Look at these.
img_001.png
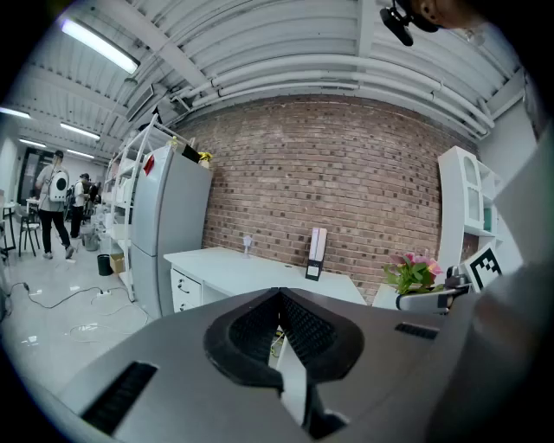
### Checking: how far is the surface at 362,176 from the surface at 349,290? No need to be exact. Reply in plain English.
Straight-line distance, the surface at 362,176 to the surface at 349,290: 88 cm.

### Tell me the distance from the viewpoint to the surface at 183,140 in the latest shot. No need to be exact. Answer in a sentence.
The estimated depth of the surface at 183,140 in the latest shot from the camera is 134 cm.

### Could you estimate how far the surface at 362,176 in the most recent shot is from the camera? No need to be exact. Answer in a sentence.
The z-distance from the camera to the surface at 362,176 in the most recent shot is 95 cm.

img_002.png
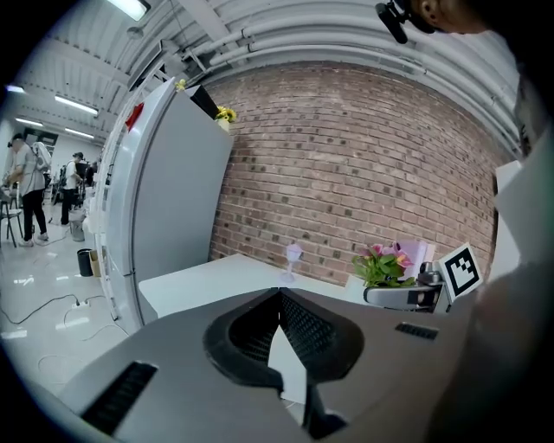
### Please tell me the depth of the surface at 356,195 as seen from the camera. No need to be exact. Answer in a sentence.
The range from the camera to the surface at 356,195 is 65 cm.

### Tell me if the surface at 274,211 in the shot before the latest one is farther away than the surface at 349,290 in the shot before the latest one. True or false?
True.

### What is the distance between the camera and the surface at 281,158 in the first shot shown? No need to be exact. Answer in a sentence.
The depth of the surface at 281,158 in the first shot shown is 115 cm.

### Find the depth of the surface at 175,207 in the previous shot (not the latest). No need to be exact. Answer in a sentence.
The distance between the camera and the surface at 175,207 in the previous shot (not the latest) comes out to 92 cm.

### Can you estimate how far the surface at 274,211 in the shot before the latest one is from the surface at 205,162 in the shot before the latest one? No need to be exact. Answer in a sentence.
Taking depth into account, the surface at 205,162 in the shot before the latest one and the surface at 274,211 in the shot before the latest one are 86 cm apart.

